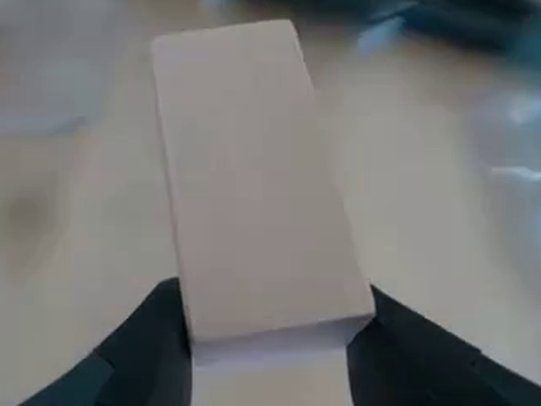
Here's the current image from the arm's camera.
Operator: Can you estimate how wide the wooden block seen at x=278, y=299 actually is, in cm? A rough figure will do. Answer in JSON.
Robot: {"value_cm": 3}
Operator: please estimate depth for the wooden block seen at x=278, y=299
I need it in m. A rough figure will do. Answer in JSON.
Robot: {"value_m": 0.09}
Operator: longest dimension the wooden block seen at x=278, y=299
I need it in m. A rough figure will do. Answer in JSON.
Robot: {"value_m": 0.07}
